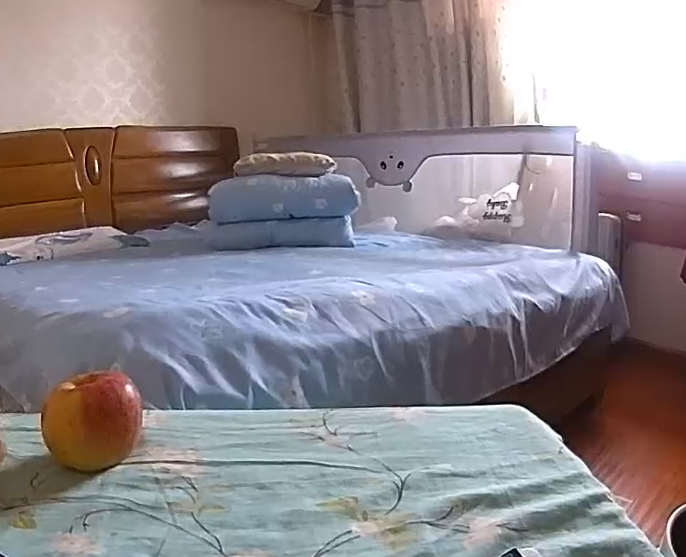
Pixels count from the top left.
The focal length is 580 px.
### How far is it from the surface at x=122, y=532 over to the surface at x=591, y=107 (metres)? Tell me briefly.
Best guess: 2.9 m.

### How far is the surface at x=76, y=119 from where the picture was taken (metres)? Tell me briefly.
Around 2.5 m.

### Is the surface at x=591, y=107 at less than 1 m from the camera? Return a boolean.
false

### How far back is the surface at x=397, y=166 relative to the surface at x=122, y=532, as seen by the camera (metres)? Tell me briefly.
Approximately 2.2 m.

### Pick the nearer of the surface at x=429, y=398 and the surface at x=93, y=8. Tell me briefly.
That's the surface at x=429, y=398.

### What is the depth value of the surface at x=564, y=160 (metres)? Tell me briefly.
The surface at x=564, y=160 sits about 2.0 m away.

